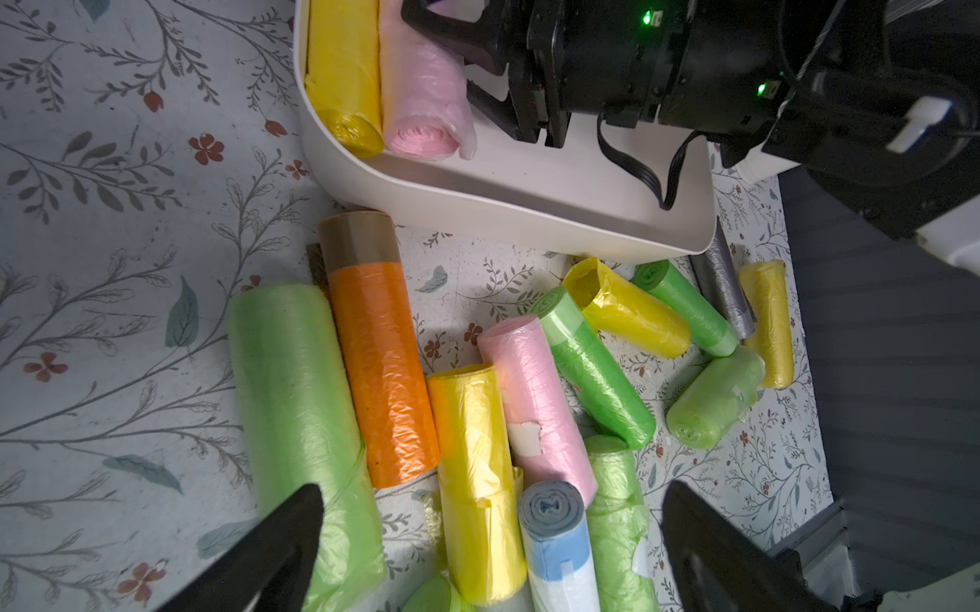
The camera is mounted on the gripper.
required fingertip move to reach the pink roll @ (423, 81) (mm; count right and down and forward as positive): (-39, -107, +175)
L/R of the yellow roll @ (620, 309) w.r.t. gripper: right
fingertip offset to the flowery table cover @ (165, 207) (mm; positive means right and down and forward): (-174, -49, +124)
the light green roll @ (304, 442) approach depth from the fingertips (mm): 55
